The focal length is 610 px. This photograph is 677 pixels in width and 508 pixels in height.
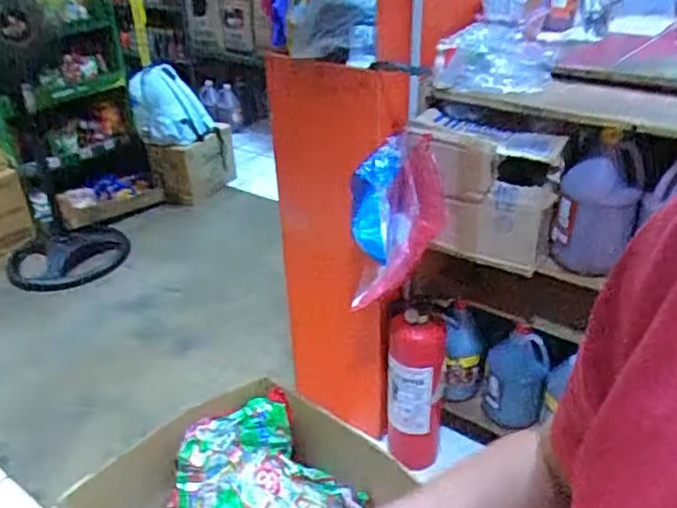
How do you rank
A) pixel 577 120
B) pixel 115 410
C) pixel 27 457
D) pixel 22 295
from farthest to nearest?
pixel 22 295 → pixel 115 410 → pixel 27 457 → pixel 577 120

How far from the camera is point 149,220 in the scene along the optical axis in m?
2.660

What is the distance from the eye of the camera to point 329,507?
79.4 centimetres

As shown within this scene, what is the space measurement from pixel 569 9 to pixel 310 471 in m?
1.163

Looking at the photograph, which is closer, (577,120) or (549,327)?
(577,120)

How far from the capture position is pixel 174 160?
273.6cm

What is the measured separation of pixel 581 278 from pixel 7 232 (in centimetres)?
221.1

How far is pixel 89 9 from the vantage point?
2.360 meters

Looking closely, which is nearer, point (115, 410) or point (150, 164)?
point (115, 410)

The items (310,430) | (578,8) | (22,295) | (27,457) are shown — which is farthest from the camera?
(22,295)

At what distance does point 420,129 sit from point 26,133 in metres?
1.826

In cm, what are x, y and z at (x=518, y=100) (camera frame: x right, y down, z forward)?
(34.4, -29.3, 117.0)

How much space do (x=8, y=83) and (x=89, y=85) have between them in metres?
0.371

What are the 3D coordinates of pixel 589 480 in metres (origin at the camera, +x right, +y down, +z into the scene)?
(0.097, 0.087, 0.237)

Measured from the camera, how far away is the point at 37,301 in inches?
88.02

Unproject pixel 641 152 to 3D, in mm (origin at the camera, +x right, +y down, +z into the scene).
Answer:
(544, -181, 1102)

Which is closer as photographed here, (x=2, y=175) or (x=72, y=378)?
(x=72, y=378)

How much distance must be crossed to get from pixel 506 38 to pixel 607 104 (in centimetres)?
25.3

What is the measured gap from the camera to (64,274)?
2.379 metres

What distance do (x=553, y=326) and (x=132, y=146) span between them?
2005mm

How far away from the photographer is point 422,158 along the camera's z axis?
1148 mm

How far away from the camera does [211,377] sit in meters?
1.933

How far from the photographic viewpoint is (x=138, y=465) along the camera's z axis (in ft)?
2.551
